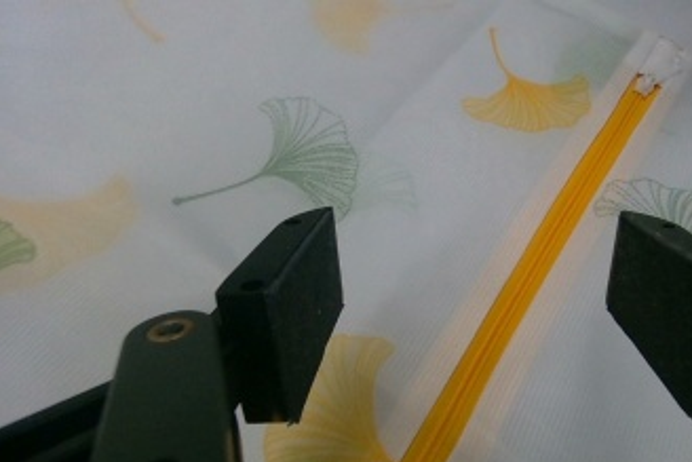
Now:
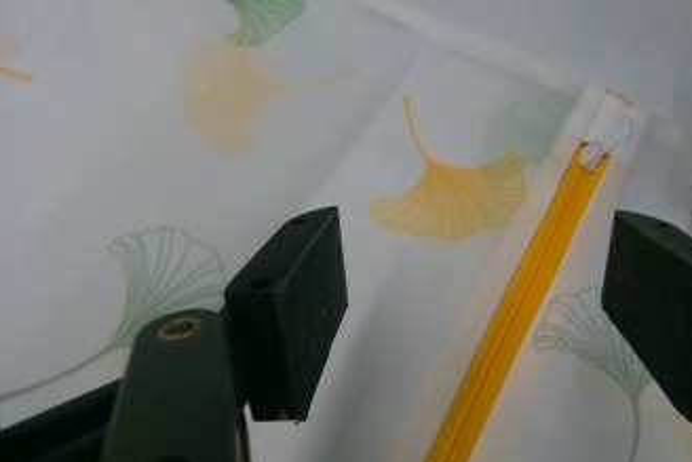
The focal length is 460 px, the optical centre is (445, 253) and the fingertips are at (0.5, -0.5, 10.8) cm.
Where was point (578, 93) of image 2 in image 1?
[636, 37]
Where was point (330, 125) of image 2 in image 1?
[429, 42]
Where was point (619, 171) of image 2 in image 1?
[668, 99]
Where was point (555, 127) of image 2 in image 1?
[616, 61]
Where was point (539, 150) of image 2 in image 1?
[601, 77]
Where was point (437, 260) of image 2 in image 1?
[516, 146]
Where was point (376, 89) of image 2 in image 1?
[467, 20]
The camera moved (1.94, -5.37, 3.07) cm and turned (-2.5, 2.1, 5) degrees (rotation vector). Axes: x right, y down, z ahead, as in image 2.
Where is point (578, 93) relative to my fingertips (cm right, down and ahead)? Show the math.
Same point in image 1: (636, 37)
Lens distortion: small
Corrected for the turn = (636, 37) rotated by (2.5, -2.1, -5) degrees = (600, 0)
Parallax in y = 0 - 93 = -93 px
Pixels from centre = 0 - 253 = -253 px
Depth = (focal length * move down - pixels from centre * move ahead) / parallax = (460 * (-5.37) - (-253) * 3.07) / (-93) = (-2470.2 - (-776.71)) / (-93) = -1693.49 / (-93) = 18.2 cm
Right of the camera = (x - centre x) * depth / focal length = (578 - 445) * 18.2 / 460 = 5.3 cm
Down from the camera = (y - centre y) * depth / focal length = (93 - 253) * 18.2 / 460 = -6.3 cm
Offset = (right, down, depth) - fingertips = (5.3, -6.3, 18.2) - (0.5, -0.5, 10.8) = (4.8, -5.8, 7.4) cm
If I closed now, would that point be between the fingertips? no
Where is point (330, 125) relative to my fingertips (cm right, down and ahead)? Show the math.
Same point in image 1: (429, 42)
Lens distortion: small
Corrected for the turn = (429, 42) rotated by (2.5, -2.1, -5) degrees = (392, 20)
Parallax in y = 20 - 125 = -105 px
Pixels from centre = 20 - 253 = -233 px
Depth = (focal length * move down - pixels from centre * move ahead) / parallax = (460 * (-5.37) - (-233) * 3.07) / (-105) = (-2470.2 - (-715.31)) / (-105) = -1754.89 / (-105) = 16.7 cm
Right of the camera = (x - centre x) * depth / focal length = (330 - 445) * 16.7 / 460 = -4.2 cm
Down from the camera = (y - centre y) * depth / focal length = (125 - 253) * 16.7 / 460 = -4.6 cm
Offset = (right, down, depth) - fingertips = (-4.2, -4.6, 16.7) - (0.5, -0.5, 10.8) = (-4.7, -4.1, 5.9) cm
If I closed now, would that point be between the fingertips? no
